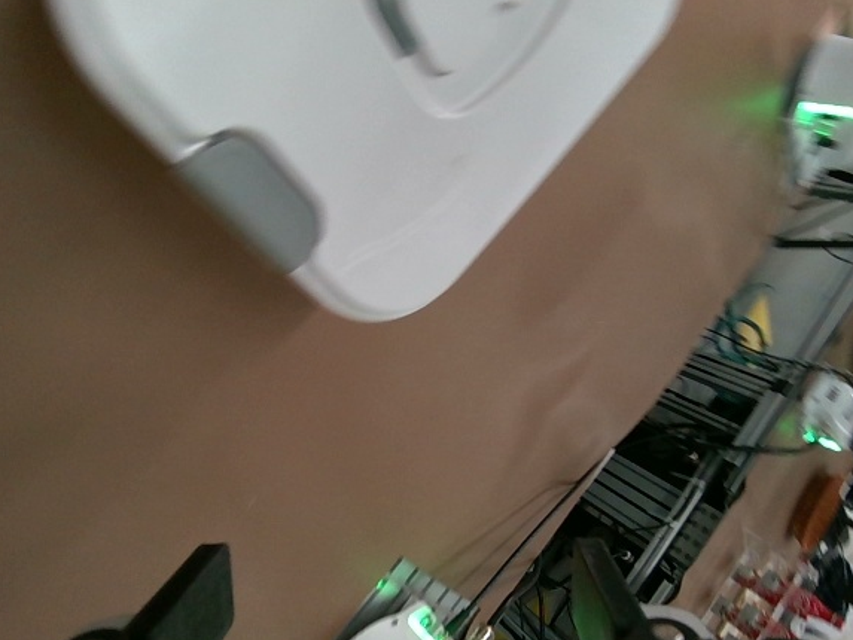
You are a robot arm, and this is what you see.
Operator question: how far should I jog the arm left/right and up/down to center on the box at pixel (363, 103)? In cm, please. 2.6 to the left, then 15.8 up
Compute the distance along the gripper's forward axis from the finger tips to the box at pixel (363, 103). In cm, please. 11.2
